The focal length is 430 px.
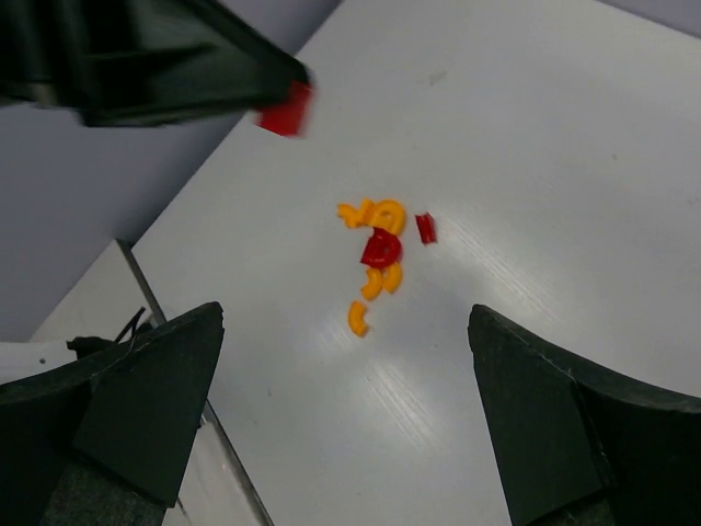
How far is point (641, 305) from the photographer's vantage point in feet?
1.29

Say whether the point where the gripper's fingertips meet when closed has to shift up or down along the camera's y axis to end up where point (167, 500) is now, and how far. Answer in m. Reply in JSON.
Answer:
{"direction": "down", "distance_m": 0.043}

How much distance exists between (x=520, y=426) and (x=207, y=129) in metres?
0.76

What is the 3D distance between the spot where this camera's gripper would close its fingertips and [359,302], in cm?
37.2

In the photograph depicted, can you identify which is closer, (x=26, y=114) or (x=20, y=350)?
(x=20, y=350)

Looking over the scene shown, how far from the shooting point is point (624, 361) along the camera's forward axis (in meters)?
0.39

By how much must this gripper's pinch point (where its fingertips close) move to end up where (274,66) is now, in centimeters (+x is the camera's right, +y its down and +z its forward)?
(-2.8, -9.4, 1.7)

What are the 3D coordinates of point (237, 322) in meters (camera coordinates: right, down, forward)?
(-0.170, 0.086, 0.600)

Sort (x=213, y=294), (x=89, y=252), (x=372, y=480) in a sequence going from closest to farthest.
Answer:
1. (x=372, y=480)
2. (x=213, y=294)
3. (x=89, y=252)

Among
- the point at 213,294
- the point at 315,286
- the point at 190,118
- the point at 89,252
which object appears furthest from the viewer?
the point at 89,252

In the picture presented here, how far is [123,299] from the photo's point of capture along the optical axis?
2.335 feet

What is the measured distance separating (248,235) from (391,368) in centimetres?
29.9

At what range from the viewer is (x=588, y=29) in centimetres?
49.2

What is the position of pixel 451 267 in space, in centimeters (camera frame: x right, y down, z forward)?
(10.4, 0.8, 48.4)

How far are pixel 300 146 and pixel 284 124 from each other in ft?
1.56

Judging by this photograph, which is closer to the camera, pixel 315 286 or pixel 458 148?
pixel 458 148

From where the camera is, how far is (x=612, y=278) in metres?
0.41

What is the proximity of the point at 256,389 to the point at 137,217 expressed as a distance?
0.42 m

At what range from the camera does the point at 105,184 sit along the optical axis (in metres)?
0.70

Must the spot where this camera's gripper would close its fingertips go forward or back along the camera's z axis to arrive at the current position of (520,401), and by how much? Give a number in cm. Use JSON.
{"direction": "back", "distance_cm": 4.9}

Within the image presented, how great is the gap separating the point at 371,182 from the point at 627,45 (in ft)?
1.06

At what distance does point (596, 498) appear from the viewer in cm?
6.9

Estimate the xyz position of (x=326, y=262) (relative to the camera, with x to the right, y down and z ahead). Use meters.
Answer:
(-0.042, 0.002, 0.560)

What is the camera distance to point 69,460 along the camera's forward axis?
0.237 feet

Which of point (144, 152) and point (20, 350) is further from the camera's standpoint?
point (144, 152)

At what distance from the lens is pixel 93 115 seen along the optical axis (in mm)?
176

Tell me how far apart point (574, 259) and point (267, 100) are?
0.36 meters
